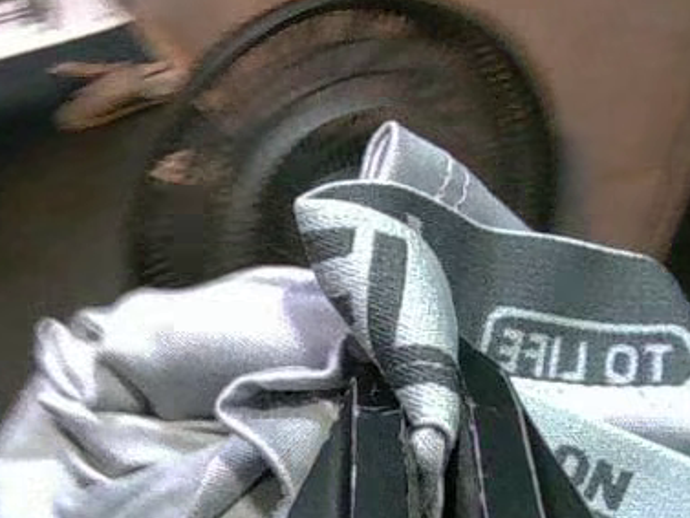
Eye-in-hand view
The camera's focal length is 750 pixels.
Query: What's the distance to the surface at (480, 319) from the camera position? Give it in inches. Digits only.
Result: 4.9
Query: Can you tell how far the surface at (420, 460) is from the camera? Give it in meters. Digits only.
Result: 0.081
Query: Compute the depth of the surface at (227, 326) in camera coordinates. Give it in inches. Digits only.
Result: 5.1
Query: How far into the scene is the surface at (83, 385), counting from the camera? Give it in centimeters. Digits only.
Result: 14.3
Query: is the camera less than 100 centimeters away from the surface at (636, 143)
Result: Yes
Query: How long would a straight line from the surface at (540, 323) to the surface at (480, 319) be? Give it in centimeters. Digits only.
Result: 1.2
